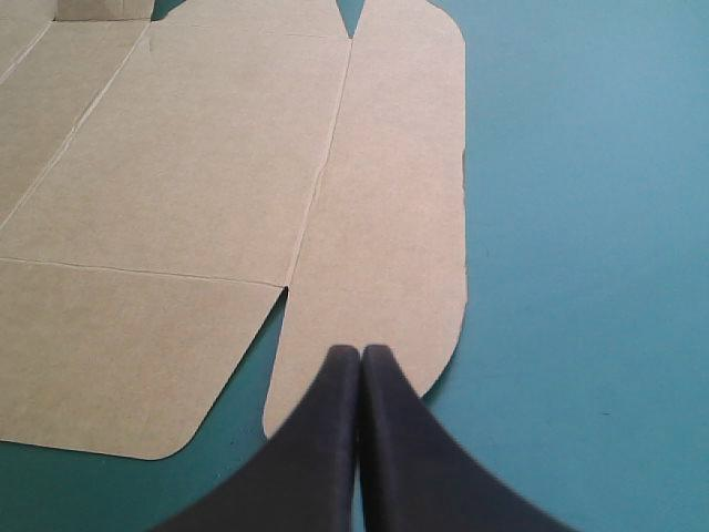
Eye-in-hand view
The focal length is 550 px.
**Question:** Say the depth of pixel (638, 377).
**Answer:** 27.1 cm.

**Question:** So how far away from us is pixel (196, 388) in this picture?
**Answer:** 27.0 cm.

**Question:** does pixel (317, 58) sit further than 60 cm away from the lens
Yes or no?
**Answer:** No.

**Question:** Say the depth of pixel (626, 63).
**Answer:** 43.5 cm.

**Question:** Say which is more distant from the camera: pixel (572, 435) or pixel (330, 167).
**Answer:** Pixel (330, 167).

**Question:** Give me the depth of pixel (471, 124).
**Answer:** 39.2 cm.

